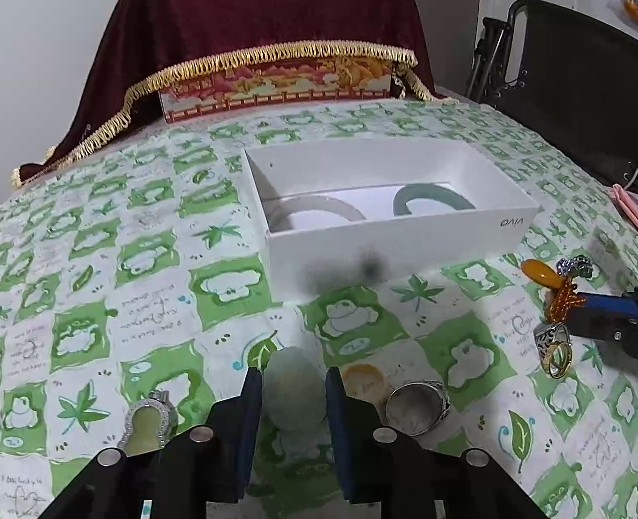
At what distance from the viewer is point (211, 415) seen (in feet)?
0.280

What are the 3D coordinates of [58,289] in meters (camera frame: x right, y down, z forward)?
(-0.175, 0.014, 0.152)

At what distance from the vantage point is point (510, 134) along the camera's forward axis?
44.3 cm

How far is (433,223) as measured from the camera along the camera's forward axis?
0.151m

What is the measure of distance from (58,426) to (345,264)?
6.52 inches

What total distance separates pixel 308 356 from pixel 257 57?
0.451 metres

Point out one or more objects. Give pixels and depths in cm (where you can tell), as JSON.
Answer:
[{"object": "silver-framed pendant", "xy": [148, 422], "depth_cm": 10.0}, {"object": "white box", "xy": [393, 254], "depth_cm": 15.9}, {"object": "green bangle", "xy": [434, 194]}, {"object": "pale green jade pendant", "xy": [295, 390], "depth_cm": 11.3}, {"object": "silver ring", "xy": [418, 407]}, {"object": "dark red fringed cloth", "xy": [267, 8]}]

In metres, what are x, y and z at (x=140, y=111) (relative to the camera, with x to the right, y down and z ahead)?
(-0.296, -0.266, 0.421)

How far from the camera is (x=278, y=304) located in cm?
15.5

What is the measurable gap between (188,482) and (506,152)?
484 mm

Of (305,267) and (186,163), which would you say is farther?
(186,163)

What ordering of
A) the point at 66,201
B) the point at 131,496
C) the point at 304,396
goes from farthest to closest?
1. the point at 66,201
2. the point at 304,396
3. the point at 131,496

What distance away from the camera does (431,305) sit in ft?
0.524

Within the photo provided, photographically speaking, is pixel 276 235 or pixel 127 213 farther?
pixel 127 213

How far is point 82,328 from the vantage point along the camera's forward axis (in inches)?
5.16

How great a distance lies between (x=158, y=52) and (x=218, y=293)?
42.3cm

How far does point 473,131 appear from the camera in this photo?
0.407 meters

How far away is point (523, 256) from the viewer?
0.657ft
